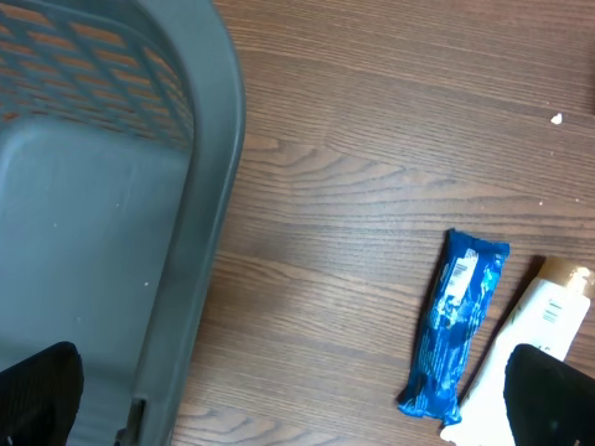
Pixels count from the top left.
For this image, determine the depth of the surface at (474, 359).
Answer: roughly 416 millimetres
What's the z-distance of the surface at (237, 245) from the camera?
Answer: roughly 413 millimetres
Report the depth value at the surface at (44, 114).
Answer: roughly 387 millimetres
